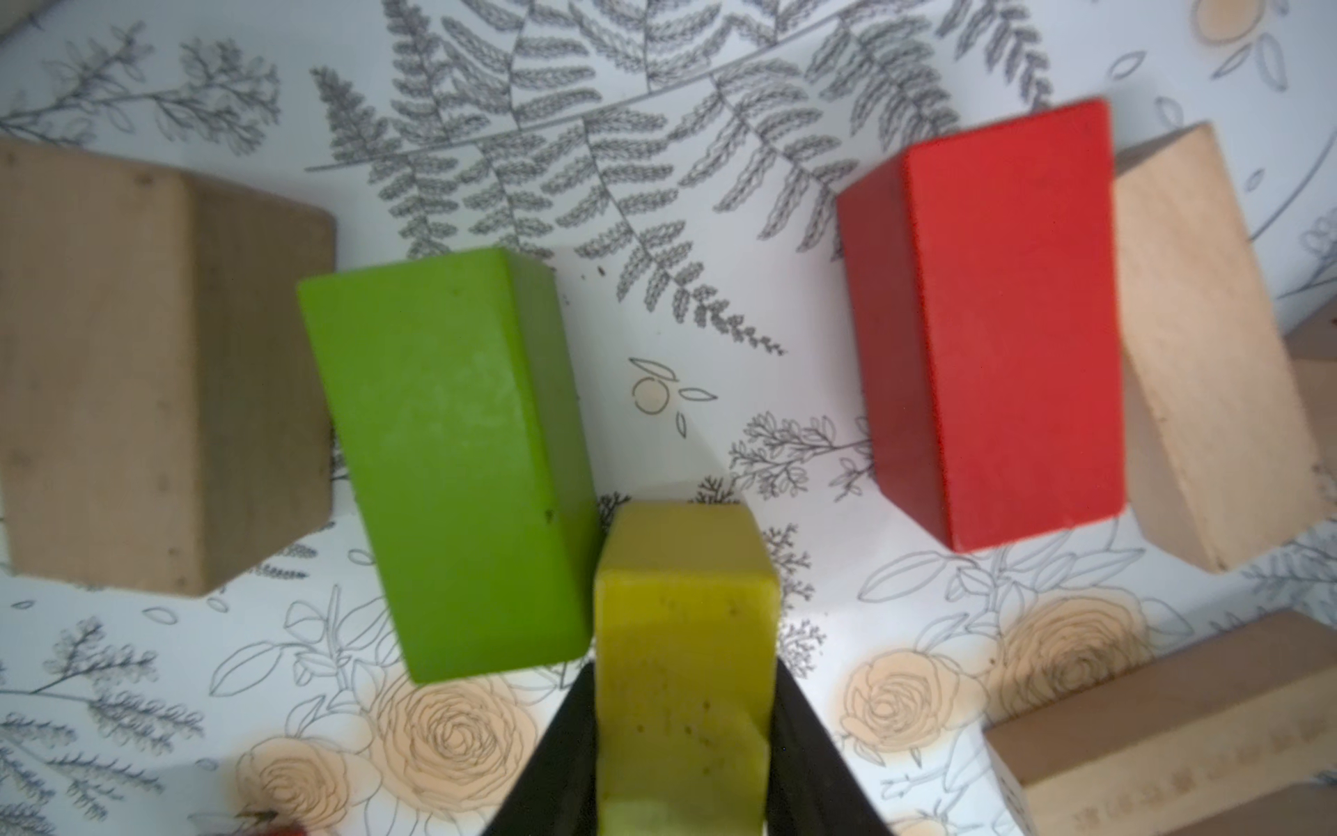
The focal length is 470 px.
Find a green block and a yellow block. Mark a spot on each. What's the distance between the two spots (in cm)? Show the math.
Green block: at (449, 464), depth ≈ 6.9 cm
Yellow block: at (684, 614), depth ≈ 7.2 cm
Difference across the image ≈ 4.1 cm
Depth difference = 7.2 − 6.9 = 0.3 cm
Distance = √(difference across the image² + depth difference²) = √(4.1² + 0.3²) = 4.1 cm
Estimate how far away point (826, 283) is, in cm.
9.4
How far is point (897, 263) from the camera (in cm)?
7.2
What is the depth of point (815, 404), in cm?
9.8
